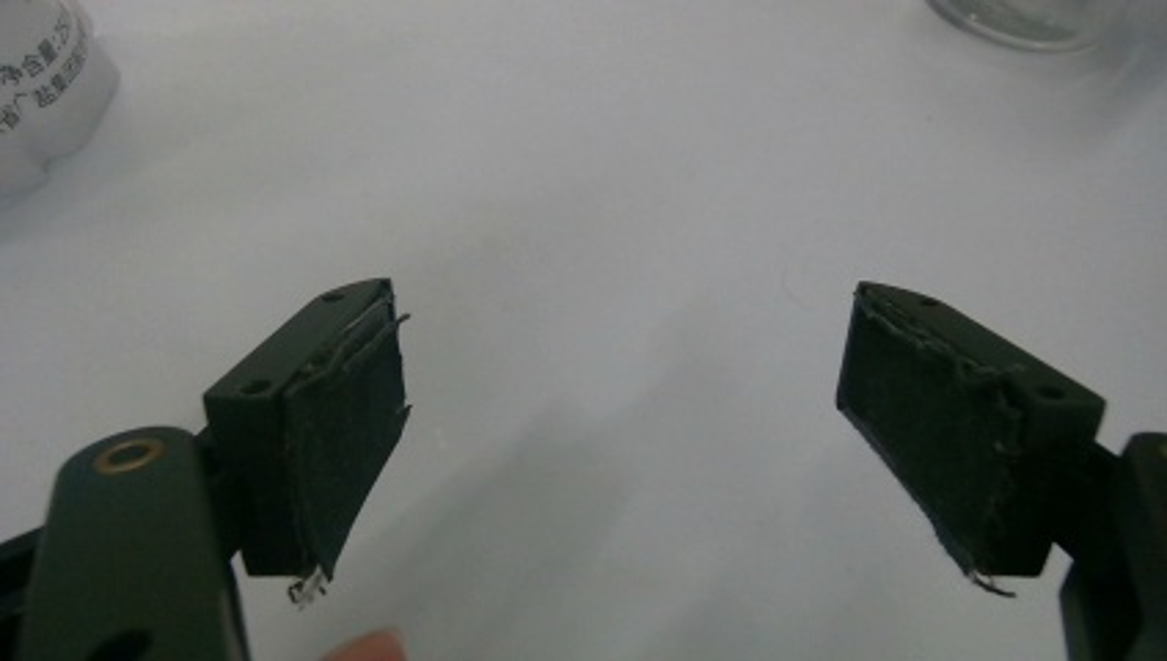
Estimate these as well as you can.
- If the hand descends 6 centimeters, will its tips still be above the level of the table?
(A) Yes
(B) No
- (B) No
